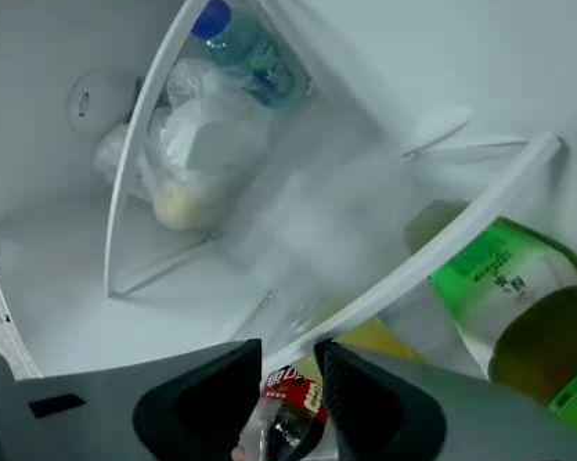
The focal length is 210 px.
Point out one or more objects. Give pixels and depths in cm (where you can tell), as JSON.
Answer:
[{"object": "blue-capped bottle", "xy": [213, 22]}, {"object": "cola bottle", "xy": [282, 416], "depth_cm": 21.4}]

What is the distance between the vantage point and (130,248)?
0.336 metres

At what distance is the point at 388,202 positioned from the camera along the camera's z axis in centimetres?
34.5

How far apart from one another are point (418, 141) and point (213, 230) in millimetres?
433

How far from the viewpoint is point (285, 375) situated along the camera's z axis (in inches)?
10.37

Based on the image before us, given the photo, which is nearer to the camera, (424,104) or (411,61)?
(411,61)

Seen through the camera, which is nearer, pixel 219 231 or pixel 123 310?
pixel 123 310

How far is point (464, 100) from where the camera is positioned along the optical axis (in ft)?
0.278

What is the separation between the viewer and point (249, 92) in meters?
0.231

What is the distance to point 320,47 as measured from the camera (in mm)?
167

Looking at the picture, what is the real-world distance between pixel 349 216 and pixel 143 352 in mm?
407

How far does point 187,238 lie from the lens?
0.434 m

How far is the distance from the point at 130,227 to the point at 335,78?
17.52 inches

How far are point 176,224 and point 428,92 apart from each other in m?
0.361

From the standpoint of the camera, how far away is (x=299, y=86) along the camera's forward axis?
0.293 m

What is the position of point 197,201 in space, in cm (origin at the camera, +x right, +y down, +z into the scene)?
(-14.3, -4.6, 31.1)

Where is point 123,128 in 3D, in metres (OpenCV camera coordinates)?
(-0.256, -0.161, 0.257)

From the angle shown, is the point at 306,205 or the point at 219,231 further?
the point at 219,231
